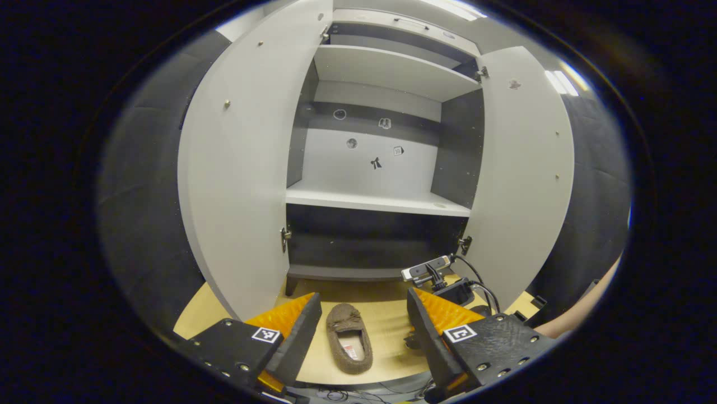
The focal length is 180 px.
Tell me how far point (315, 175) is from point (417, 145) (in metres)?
0.349

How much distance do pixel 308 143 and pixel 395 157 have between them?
276mm

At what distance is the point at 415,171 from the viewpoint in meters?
0.572

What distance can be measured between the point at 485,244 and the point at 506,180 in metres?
0.175

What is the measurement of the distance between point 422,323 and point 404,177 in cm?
53.4

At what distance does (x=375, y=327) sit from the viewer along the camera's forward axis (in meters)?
0.351

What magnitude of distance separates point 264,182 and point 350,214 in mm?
375

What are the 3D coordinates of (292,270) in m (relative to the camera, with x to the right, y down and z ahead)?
(-0.168, 0.189, 0.398)

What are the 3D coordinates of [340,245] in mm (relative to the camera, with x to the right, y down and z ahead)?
(-57, 148, 541)

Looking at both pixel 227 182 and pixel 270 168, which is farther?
pixel 270 168

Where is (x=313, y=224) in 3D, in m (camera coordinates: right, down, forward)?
(-0.155, 0.081, 0.590)

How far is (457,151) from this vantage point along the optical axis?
1.493 feet

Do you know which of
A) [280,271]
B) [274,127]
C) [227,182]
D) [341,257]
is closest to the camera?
[227,182]

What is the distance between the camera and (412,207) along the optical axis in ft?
1.174

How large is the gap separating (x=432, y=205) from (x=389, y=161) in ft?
0.761

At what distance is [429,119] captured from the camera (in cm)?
51.8

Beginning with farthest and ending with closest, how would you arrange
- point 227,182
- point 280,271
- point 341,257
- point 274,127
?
point 341,257, point 280,271, point 274,127, point 227,182

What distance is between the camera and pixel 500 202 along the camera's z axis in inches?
11.89

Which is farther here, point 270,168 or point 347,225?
point 347,225

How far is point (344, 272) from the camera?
0.422m

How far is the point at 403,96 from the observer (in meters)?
0.483

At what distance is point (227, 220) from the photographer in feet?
0.490

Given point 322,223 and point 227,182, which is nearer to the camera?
point 227,182
